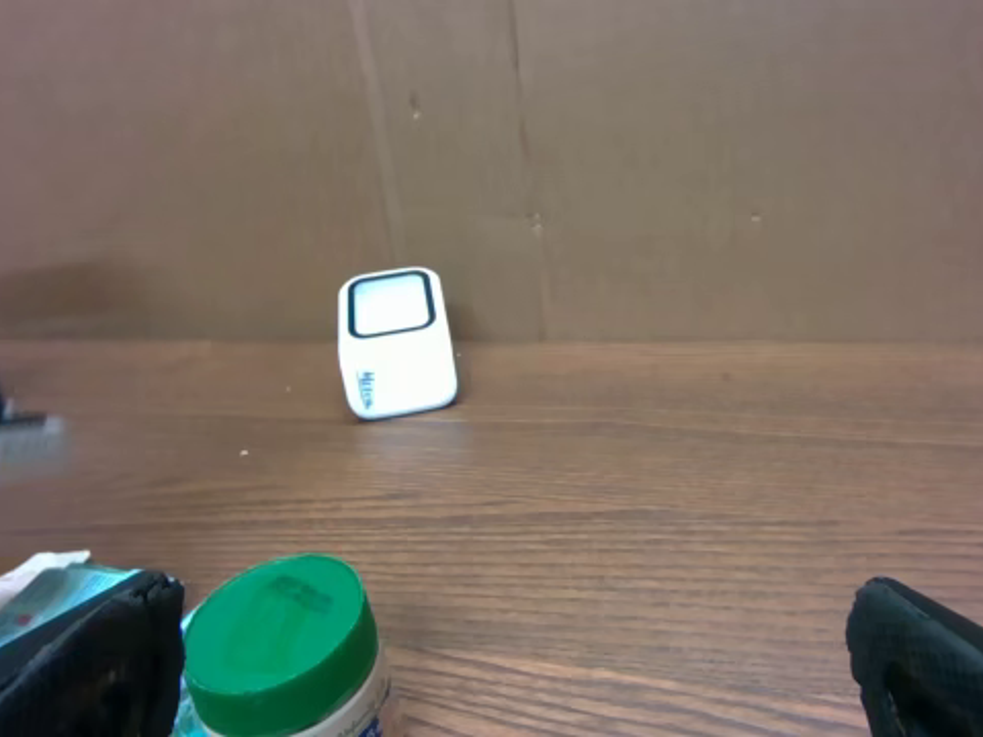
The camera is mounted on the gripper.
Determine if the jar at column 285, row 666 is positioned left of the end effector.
Yes
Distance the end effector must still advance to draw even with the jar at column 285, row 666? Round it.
9 cm
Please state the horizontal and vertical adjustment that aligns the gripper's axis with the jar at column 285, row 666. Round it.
Left 8 cm, down 11 cm
